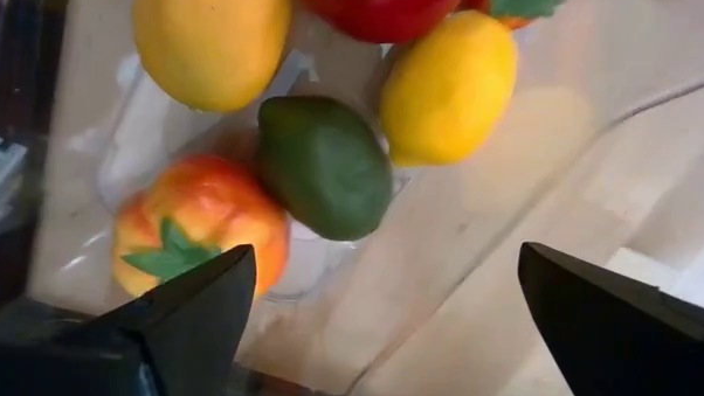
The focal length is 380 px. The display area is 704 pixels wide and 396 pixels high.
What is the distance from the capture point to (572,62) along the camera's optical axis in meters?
0.19

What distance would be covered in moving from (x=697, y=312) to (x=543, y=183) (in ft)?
0.54

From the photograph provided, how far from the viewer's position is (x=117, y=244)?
0.18 meters

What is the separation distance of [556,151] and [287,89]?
0.497 feet

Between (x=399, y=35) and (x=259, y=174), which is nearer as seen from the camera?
(x=399, y=35)

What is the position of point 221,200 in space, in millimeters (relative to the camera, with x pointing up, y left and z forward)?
(-1, 58, 168)

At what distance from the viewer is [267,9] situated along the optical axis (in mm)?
134

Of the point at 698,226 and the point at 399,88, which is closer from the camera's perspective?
the point at 399,88

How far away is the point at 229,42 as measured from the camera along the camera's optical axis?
0.443 feet

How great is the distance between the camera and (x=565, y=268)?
8.7 cm

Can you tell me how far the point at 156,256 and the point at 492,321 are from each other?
0.21 m

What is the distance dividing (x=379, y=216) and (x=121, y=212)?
0.415 feet

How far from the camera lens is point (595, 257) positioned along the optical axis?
23.9 cm

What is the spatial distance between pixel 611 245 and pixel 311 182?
0.20m

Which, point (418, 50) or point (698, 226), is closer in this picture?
point (418, 50)

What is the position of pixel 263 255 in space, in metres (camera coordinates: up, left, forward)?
(-0.026, 0.041, 0.176)

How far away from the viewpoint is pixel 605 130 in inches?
8.16

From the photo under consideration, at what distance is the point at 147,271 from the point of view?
0.582 feet

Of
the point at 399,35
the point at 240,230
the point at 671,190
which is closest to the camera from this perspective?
the point at 399,35

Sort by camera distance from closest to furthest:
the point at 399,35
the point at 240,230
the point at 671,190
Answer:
the point at 399,35, the point at 240,230, the point at 671,190

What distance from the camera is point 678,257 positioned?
23.9 cm

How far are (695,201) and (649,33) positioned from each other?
0.11 m

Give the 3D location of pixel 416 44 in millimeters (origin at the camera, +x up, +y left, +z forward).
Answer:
(62, -26, 153)
